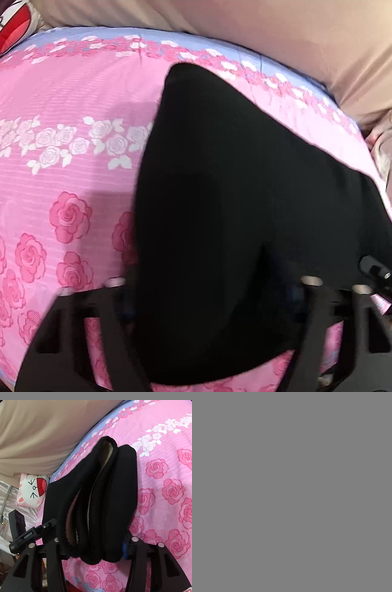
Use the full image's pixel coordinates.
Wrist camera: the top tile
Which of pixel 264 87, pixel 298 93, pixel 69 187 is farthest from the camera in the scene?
pixel 298 93

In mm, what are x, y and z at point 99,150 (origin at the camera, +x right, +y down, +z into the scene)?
(-74, -33, 124)

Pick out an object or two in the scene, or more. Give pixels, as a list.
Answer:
- bedspread (47, 105)
- pants (243, 196)

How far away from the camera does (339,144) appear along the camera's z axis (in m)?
0.299

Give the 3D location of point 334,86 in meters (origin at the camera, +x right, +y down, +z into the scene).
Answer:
(0.412, -0.340, 0.367)

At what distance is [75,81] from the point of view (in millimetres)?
152

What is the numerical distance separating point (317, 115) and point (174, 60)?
31.9cm

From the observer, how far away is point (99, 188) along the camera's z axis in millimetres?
113

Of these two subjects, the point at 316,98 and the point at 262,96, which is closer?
the point at 262,96

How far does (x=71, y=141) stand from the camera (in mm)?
119

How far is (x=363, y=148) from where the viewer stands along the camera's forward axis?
37.7 cm

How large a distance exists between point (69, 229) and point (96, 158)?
0.178ft

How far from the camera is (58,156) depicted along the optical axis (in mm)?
111

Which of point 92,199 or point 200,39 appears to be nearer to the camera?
point 92,199

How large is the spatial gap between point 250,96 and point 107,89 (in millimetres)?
201

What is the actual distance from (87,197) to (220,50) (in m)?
0.387

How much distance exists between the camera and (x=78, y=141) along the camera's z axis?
121 mm

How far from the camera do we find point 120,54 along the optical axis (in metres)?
0.206
